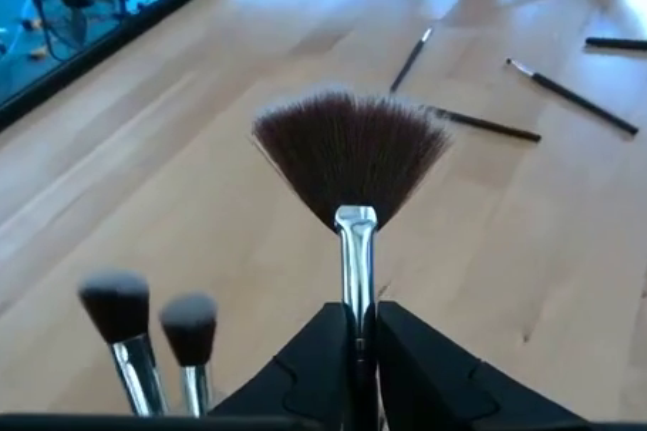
From the camera's view, which of the two is not the leftmost: the standing brushes at (117, 313) or the fan brush at (351, 142)?
Answer: the fan brush
Copying the photo's arrangement of the standing brushes at (117, 313) and the fan brush at (351, 142) onto a shelf, which side would the fan brush at (351, 142) occupy, left or right?
Answer: right
